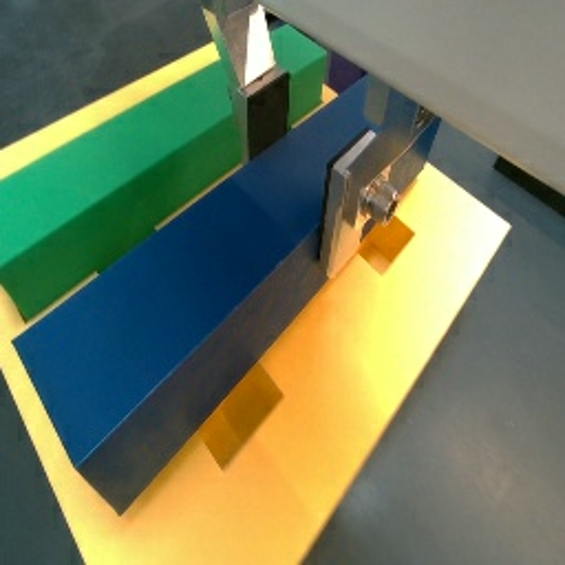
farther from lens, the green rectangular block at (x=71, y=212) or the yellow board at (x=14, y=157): the yellow board
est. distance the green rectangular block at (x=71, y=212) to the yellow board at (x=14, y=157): 8.8 centimetres
